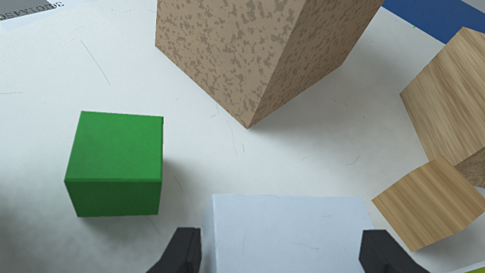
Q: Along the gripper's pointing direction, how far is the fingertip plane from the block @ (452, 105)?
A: 10.6 centimeters
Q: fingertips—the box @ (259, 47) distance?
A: 9.1 centimeters
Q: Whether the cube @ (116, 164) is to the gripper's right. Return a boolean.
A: false
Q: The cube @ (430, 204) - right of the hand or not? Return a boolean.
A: true
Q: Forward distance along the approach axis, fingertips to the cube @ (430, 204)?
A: 3.3 centimeters
